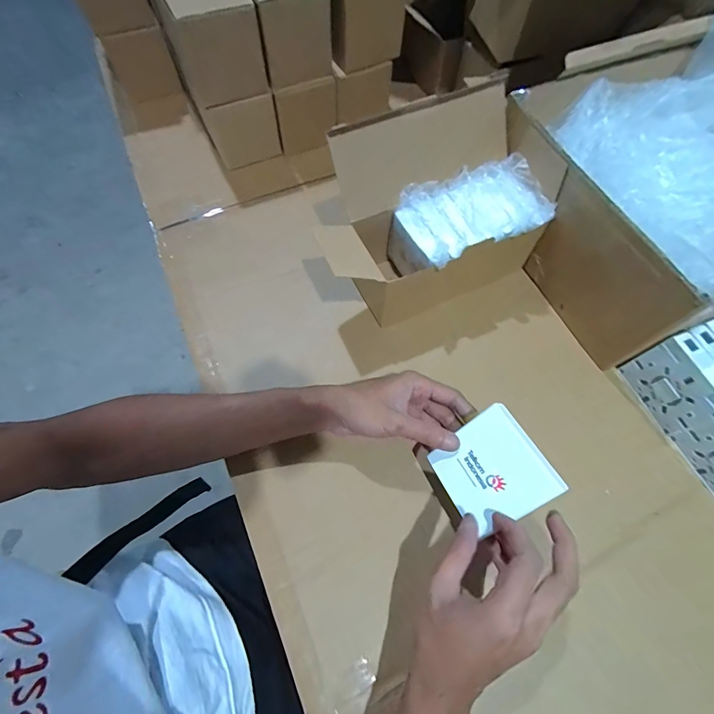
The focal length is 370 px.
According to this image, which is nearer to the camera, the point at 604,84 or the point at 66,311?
the point at 604,84

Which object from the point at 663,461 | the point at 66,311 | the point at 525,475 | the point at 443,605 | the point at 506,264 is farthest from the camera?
the point at 66,311

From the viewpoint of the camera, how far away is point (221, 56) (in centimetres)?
46.1

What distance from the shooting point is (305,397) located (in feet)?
1.164

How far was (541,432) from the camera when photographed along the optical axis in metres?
0.424

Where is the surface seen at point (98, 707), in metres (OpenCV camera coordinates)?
(-0.178, 0.241, 0.258)

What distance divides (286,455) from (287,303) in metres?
0.200

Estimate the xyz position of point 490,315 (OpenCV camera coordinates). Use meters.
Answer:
(0.172, -0.053, 0.480)

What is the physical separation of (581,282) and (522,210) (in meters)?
0.110

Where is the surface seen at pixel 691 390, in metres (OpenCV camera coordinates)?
(0.335, 0.034, 0.375)

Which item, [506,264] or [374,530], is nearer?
[374,530]

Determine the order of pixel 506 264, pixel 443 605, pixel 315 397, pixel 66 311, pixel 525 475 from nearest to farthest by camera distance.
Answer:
pixel 443 605 → pixel 525 475 → pixel 315 397 → pixel 506 264 → pixel 66 311

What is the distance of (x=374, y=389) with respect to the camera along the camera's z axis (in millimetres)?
359

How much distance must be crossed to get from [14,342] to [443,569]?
1.645 m

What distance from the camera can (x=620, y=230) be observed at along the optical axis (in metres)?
0.365

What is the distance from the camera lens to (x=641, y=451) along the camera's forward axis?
41.3 centimetres

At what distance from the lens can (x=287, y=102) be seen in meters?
0.548

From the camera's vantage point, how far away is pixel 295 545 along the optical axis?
14.87 inches

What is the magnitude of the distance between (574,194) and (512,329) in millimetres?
161

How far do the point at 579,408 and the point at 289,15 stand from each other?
0.593m

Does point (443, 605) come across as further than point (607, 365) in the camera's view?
No

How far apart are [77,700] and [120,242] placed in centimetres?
167.1

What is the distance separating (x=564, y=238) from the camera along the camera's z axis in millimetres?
432
